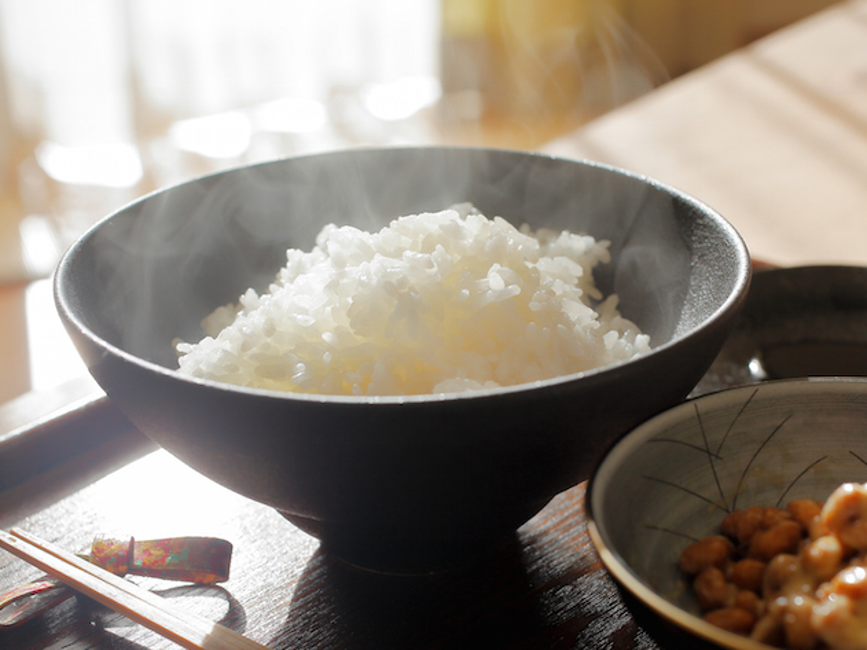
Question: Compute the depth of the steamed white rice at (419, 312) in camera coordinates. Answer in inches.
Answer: Its depth is about 9.6 in.

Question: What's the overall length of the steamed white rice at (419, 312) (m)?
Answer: 0.084 m.

